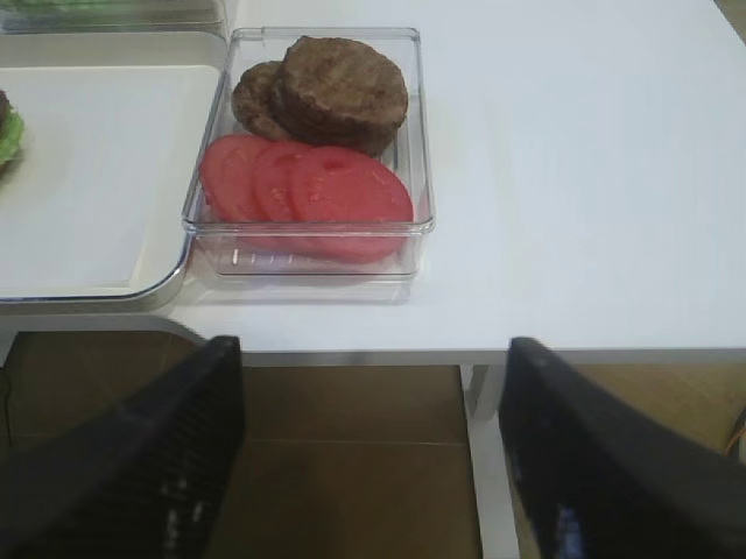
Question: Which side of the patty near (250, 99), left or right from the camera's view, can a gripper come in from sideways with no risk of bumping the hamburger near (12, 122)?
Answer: right

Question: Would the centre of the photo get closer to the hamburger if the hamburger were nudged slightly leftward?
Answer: no

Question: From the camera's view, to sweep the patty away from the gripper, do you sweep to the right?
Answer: no

